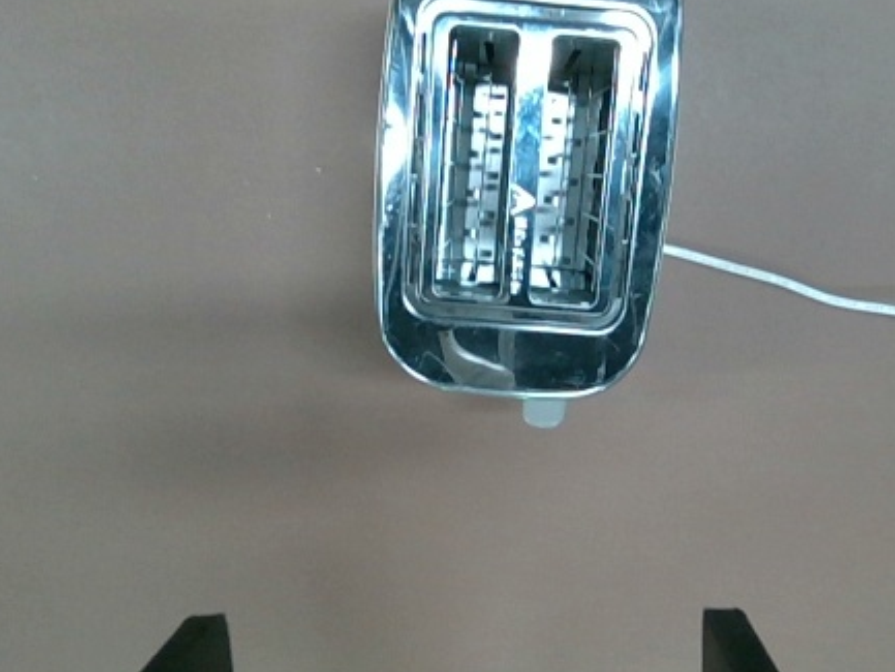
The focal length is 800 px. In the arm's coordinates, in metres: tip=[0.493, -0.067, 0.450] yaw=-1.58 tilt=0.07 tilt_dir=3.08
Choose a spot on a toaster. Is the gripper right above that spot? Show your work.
Toaster: at (523, 154)
Going straight down, the gripper lands at: (496, 349)
Gap right in the picture ≈ 0.016 m
Gap up in the picture ≈ 0.102 m
Picture right, in the arm's axes = (cos(yaw), sin(yaw)) = (cos(-1.58), sin(-1.58)) = (-0.009, -1.000)
Picture up, in the arm's axes = (-sin(yaw), cos(yaw)) = (1.000, -0.009)
Move = gap right × picture right + gap up × picture up = 0.016 × (-0.009, -1.000) + 0.102 × (1.000, -0.009) = (0.102, -0.017) m
Target = tip + move = (0.493, -0.067) + (0.102, -0.017) = (0.595, -0.084) m
Distance to move = √(0.102² + (-0.017)²) = 0.103 m
Lined up (within 0.02 m)? 0.103 ≥ 0.02, so no
